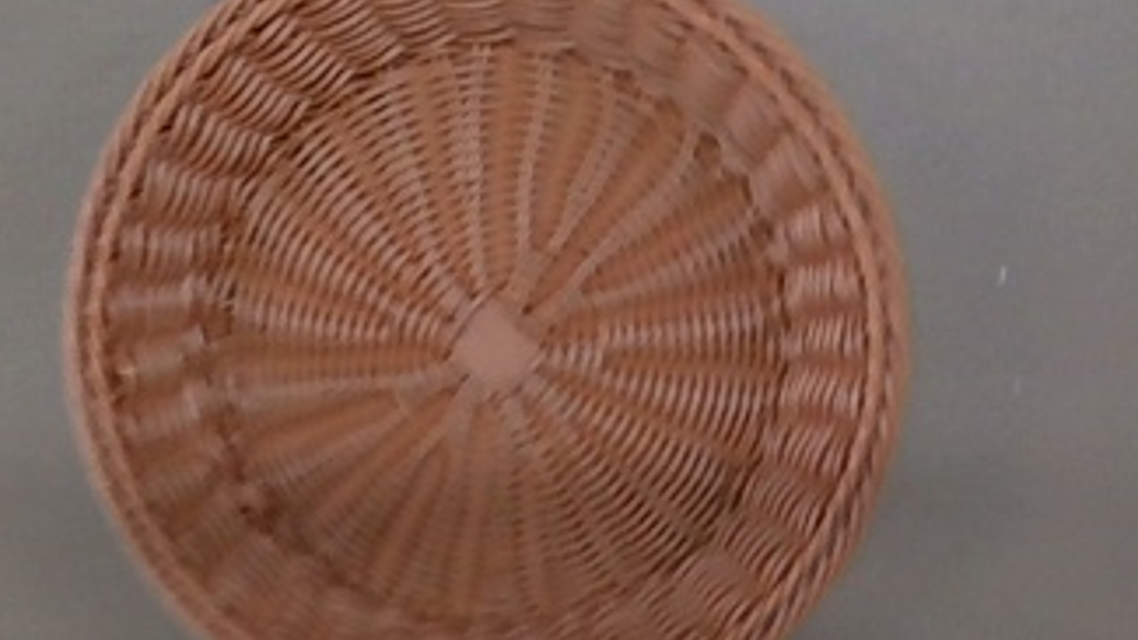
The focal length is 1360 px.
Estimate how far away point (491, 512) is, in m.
0.526
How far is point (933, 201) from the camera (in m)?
0.508
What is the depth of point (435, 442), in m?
0.522
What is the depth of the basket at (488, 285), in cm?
47.3
